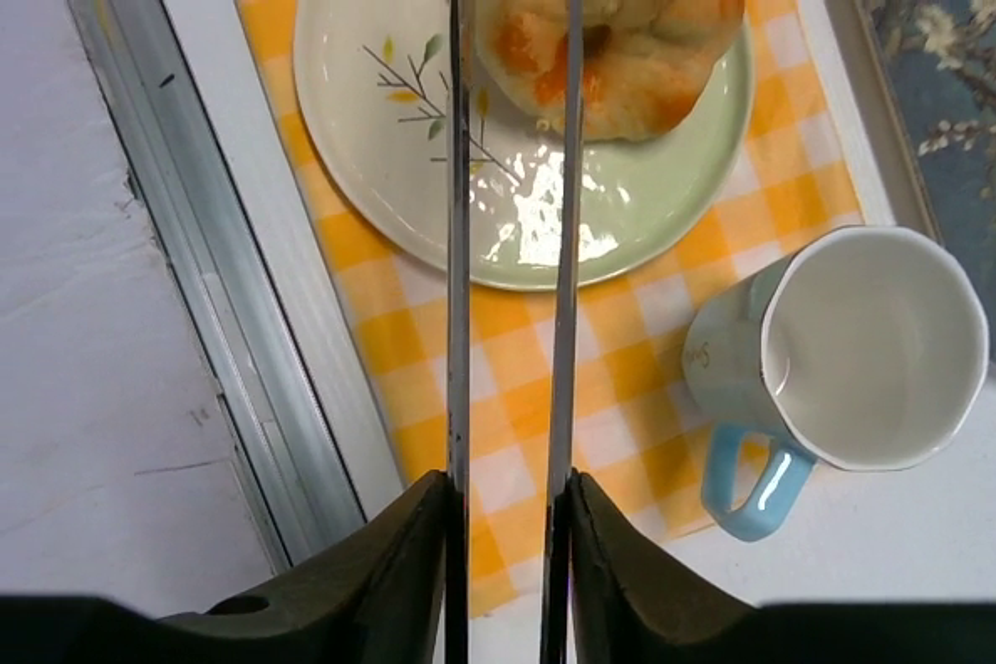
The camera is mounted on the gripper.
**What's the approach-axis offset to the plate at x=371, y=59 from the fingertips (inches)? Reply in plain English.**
Counting only the direction the gripper points, the plate at x=371, y=59 is ahead of the jaw tips by 9.1 in.

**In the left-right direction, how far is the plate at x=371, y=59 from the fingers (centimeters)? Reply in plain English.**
Relative to the jaws, the side-to-side position of the plate at x=371, y=59 is 7.1 cm to the left.

